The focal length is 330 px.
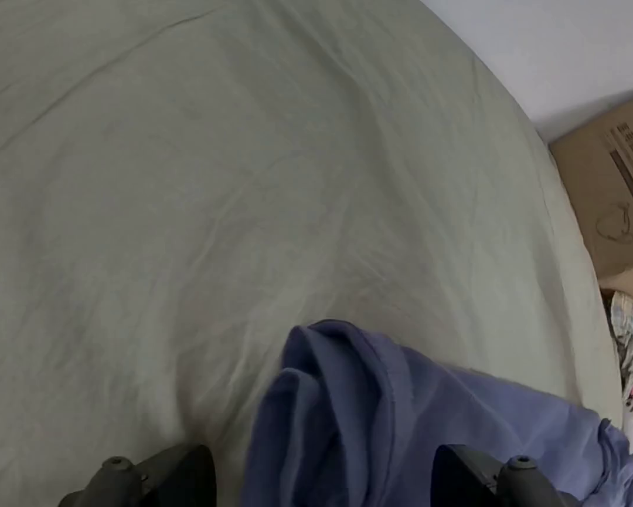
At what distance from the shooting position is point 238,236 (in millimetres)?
119

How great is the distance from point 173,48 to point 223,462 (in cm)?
18.1

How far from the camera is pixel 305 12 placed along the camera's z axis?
23.8 cm

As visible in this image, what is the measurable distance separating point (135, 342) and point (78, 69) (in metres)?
0.118

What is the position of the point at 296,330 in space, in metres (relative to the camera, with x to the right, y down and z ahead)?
(-0.007, 0.027, 0.113)

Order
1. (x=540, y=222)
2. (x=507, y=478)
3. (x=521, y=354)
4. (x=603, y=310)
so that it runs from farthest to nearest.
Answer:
1. (x=603, y=310)
2. (x=540, y=222)
3. (x=521, y=354)
4. (x=507, y=478)

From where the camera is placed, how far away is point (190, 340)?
9.4 centimetres

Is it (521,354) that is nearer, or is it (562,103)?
(521,354)

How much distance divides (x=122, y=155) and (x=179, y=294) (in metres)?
0.056

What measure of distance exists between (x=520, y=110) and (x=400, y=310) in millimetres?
1058

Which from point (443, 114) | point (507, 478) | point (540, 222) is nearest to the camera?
point (507, 478)

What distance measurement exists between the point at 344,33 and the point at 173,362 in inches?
11.70

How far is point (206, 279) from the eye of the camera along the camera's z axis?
0.105 metres

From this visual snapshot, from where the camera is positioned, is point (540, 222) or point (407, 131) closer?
point (407, 131)

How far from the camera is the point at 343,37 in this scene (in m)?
0.253

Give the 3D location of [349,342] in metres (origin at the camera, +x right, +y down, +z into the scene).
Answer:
(0.012, 0.033, 0.120)

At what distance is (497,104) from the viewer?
588 mm

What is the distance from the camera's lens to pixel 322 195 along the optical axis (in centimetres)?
15.3

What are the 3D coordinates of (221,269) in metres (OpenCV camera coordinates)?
(-0.032, 0.005, 0.110)

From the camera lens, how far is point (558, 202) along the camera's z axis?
591 millimetres

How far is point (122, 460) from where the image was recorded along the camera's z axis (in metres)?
0.065

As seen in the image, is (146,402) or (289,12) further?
(289,12)

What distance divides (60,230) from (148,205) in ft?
0.102
